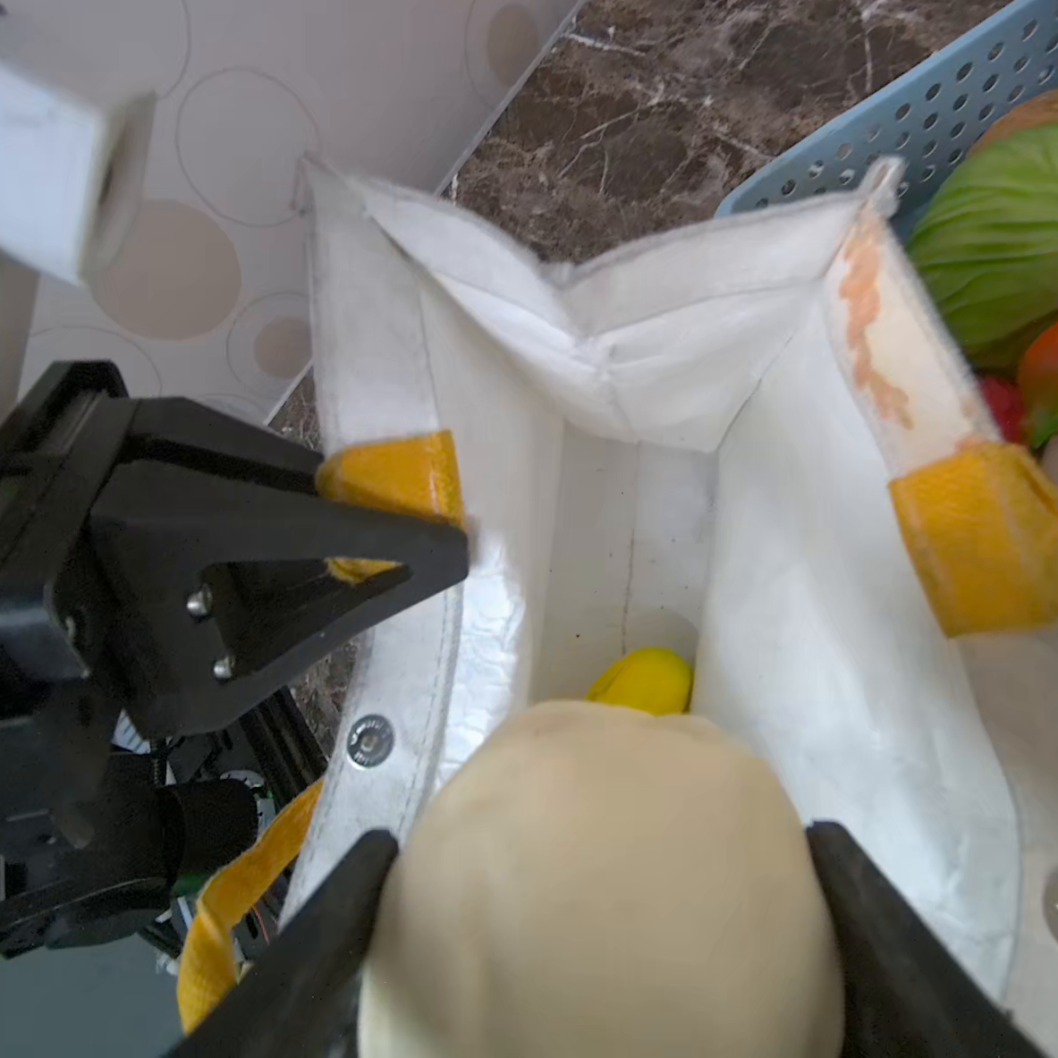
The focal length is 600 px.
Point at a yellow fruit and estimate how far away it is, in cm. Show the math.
Position in the image: (649, 680)
Edges: (607, 670), (691, 689)
Span in pixels = √((691 − 607)² + (689 − 670)²) = 86 px
True span ≈ 4.3 cm
Distance from the camera = focal length × true span / span in pixels = 600 × 4.3 / 86 = 30.0 cm
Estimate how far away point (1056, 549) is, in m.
0.126
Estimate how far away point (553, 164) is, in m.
0.472
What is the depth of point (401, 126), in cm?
52.5
